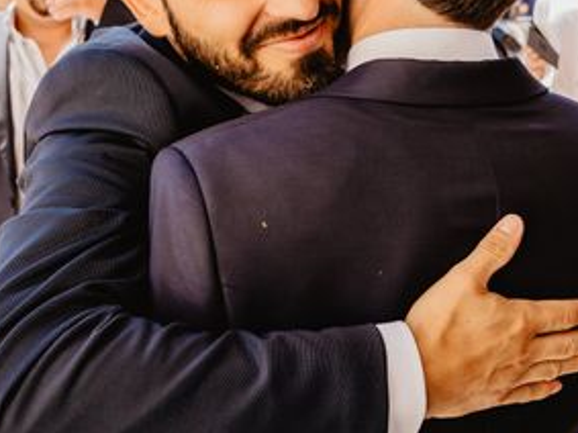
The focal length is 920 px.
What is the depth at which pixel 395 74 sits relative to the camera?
3.76 feet

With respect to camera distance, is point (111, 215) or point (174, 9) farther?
point (174, 9)

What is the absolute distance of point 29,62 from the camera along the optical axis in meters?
3.50

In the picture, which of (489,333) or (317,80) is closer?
(489,333)

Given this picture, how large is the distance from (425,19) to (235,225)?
387 millimetres

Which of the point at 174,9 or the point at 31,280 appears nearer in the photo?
the point at 31,280

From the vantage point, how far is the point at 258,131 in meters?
1.08

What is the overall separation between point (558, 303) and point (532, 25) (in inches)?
246

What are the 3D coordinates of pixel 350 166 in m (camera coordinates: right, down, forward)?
(0.07, -0.06, 1.08)

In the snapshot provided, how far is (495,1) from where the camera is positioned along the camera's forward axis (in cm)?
121

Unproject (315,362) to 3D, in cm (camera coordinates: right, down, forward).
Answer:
(3, 16, 105)

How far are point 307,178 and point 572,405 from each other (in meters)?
0.53

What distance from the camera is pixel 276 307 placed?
1.10 meters

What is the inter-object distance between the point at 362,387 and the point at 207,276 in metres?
0.22

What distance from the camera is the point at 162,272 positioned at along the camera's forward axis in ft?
3.60

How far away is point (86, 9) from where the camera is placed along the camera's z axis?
10.9ft

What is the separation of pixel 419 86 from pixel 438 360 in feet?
1.09

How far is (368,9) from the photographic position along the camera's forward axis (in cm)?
126

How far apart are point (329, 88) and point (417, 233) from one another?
22 cm

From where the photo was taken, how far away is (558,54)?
275 inches

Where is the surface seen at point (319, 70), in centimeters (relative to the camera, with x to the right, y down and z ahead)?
(5, -22, 135)
